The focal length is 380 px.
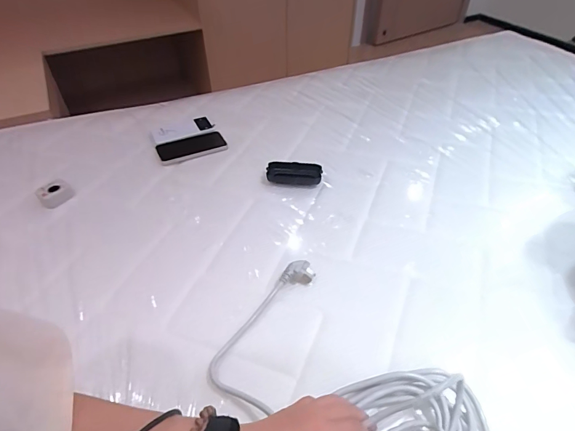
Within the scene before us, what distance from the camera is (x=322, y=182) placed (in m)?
0.77

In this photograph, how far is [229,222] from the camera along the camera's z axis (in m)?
0.71

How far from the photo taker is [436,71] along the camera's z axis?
1.23 metres

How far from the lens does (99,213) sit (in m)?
0.74

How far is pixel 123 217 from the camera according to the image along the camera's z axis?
0.73 metres

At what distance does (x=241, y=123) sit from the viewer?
40.12 inches

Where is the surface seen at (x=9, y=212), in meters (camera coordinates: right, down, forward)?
(-0.561, -0.007, 0.758)

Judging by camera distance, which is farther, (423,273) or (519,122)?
(519,122)

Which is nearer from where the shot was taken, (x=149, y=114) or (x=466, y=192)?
(x=466, y=192)

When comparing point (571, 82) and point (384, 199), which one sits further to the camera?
point (571, 82)

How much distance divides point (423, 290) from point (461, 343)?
94 mm

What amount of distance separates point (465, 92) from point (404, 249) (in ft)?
2.31

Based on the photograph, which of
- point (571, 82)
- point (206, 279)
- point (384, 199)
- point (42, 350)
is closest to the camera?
point (42, 350)

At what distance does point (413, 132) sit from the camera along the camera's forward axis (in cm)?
92.8

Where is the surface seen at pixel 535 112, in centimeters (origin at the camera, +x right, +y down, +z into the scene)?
(68.4, -28.2, 103.5)

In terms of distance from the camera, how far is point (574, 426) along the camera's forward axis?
45.9 centimetres

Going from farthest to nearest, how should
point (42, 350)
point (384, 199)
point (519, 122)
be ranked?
point (519, 122) > point (384, 199) > point (42, 350)

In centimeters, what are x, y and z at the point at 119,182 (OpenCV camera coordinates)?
(-36.1, -7.1, 80.8)

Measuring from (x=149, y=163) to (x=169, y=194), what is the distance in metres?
0.14

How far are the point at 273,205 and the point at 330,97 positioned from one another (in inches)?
19.79

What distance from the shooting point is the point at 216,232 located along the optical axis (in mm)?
691

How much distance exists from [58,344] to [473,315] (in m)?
0.53

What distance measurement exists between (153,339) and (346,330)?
0.28m
